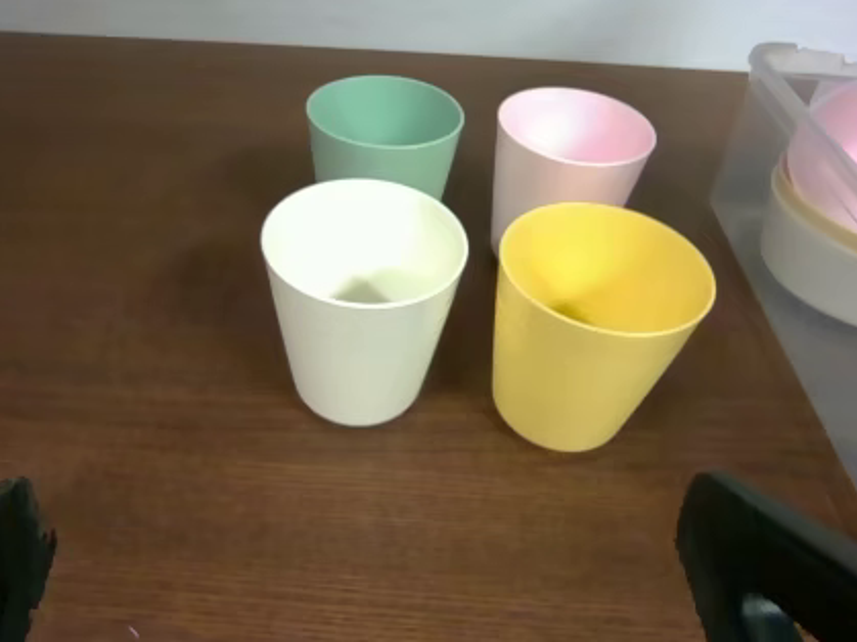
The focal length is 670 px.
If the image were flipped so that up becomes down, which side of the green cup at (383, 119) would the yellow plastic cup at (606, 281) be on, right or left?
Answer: right
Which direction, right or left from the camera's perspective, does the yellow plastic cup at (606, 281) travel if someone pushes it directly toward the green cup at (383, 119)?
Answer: left
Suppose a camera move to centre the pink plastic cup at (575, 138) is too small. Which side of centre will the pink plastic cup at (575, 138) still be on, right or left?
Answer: right
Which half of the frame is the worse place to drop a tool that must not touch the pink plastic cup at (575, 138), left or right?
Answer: right
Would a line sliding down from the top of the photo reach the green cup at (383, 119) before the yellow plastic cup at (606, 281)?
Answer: yes
